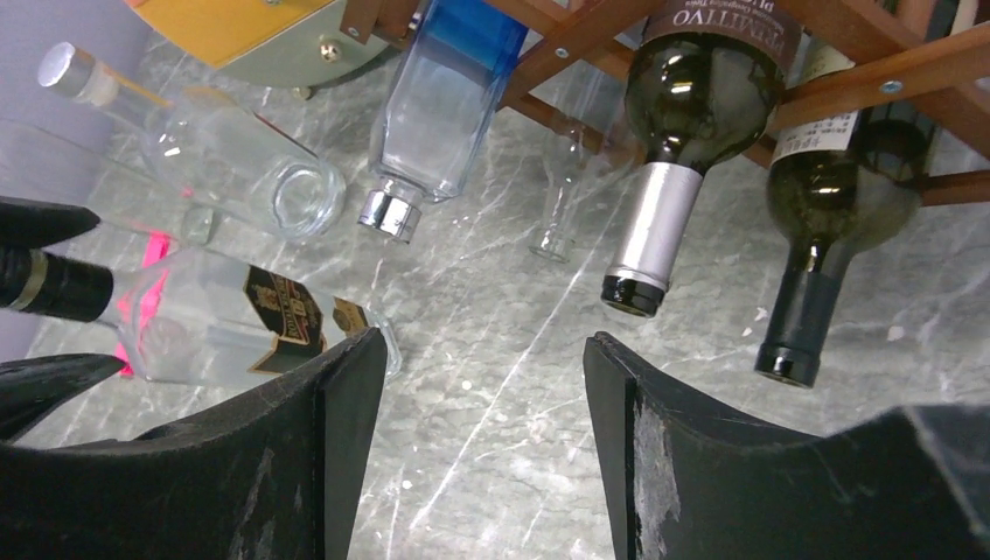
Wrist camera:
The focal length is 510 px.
**In a per-half count of items, which half's total, right or left, does the dark bottle at (712, 58) not add to?**
left

**Counting everything to the gripper's right as seen by the camera, is the dark bottle at (712, 58) one of the things counted?**
yes

